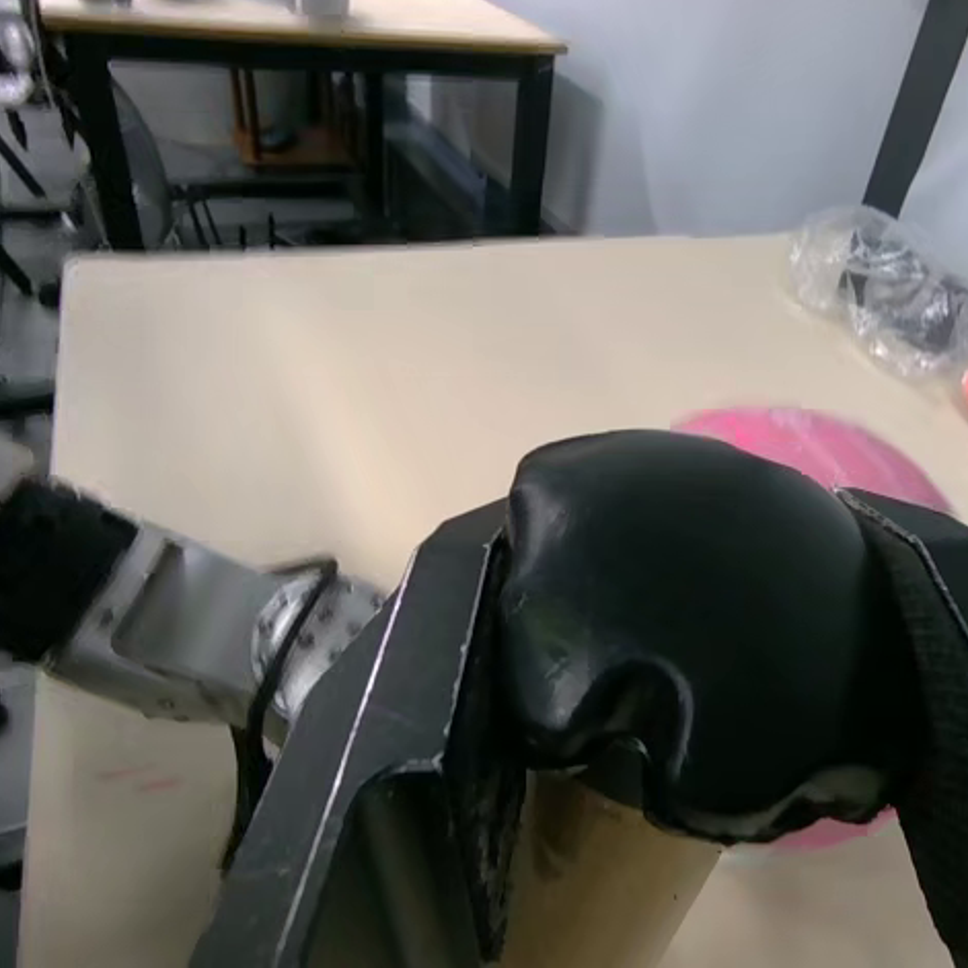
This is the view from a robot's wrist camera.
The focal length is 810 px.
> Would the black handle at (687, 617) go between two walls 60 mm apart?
Yes
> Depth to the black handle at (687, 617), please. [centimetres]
6.6 cm
